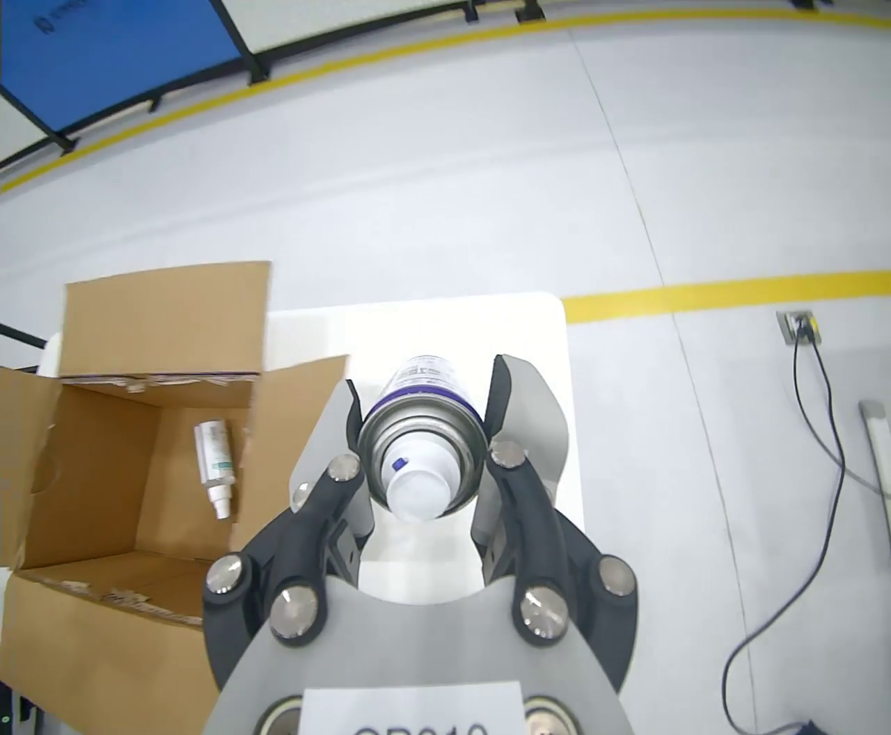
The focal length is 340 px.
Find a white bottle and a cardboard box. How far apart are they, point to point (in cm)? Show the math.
White bottle: at (211, 440), depth ≈ 45.7 cm
Cardboard box: at (113, 532), depth ≈ 44.4 cm
Gap in the image plane ≈ 18.9 cm
Depth gap = 45.7 - 44.4 = 1.3 cm
Total distance = √(gap in the image plane² + depth gap²) = √(18.9² + 1.3²) = 18.9 cm
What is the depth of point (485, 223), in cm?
129.0
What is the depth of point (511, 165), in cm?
135.7
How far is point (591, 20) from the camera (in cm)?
154.9
